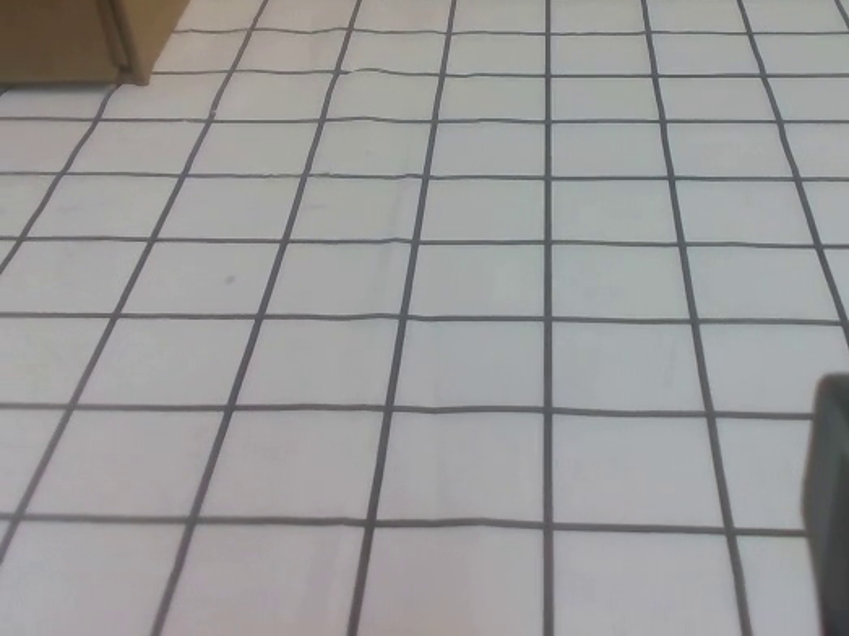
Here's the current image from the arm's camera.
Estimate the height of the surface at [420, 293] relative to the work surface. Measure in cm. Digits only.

0

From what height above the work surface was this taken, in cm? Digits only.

22

